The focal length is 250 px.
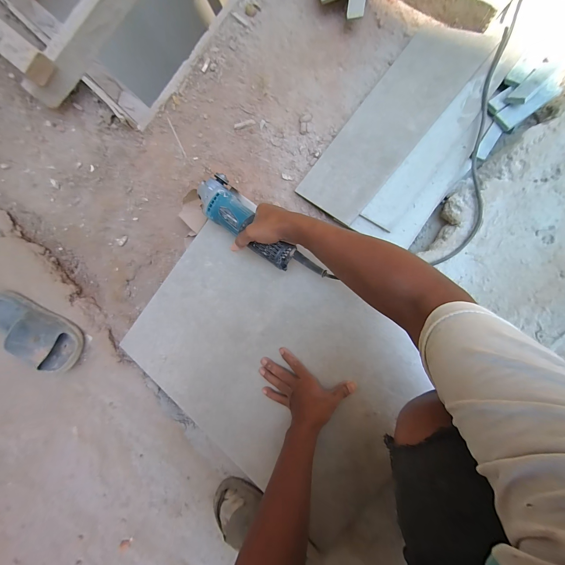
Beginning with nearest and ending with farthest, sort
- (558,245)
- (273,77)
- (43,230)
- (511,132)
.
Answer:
1. (558,245)
2. (511,132)
3. (273,77)
4. (43,230)

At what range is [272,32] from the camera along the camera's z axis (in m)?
0.574

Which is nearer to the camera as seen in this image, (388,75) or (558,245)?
(558,245)

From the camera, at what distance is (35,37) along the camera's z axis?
2.061 ft

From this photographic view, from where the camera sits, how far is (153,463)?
572 millimetres

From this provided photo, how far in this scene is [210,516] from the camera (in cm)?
54.1

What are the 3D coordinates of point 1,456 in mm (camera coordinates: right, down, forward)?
(-718, 444, 637)

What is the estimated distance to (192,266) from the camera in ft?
1.811

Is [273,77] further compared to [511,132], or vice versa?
[273,77]

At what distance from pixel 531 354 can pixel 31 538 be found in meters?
1.108

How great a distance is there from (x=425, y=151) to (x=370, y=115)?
0.449ft

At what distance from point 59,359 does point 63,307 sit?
0.119 meters

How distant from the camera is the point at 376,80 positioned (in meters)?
0.543

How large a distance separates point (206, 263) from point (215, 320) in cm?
12.6

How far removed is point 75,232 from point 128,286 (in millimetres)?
199

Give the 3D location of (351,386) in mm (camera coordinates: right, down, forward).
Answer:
(129, 194, 465)

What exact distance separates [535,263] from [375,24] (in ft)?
1.922

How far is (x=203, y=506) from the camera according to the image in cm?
54.5

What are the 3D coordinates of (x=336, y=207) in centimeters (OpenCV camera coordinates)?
(11.1, -15.4, 51.4)

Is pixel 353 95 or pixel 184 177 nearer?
pixel 353 95

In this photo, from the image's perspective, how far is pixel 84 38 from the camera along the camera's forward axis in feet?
1.821

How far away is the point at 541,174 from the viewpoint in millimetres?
425

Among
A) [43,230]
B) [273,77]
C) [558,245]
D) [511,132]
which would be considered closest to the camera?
[558,245]
